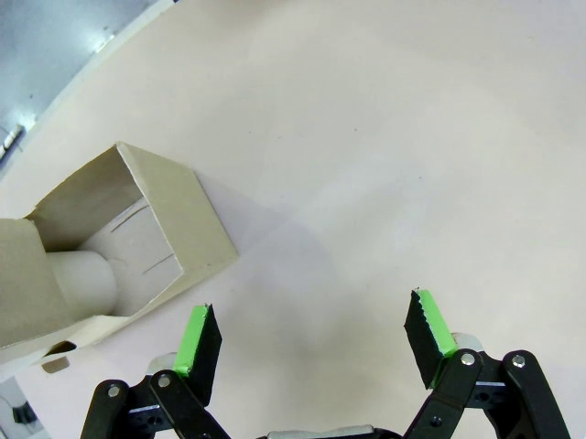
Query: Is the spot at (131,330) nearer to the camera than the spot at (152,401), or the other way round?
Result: The spot at (152,401).
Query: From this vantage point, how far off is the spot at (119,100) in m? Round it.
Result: 0.27 metres.
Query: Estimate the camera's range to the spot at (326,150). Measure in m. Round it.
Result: 0.24 metres.
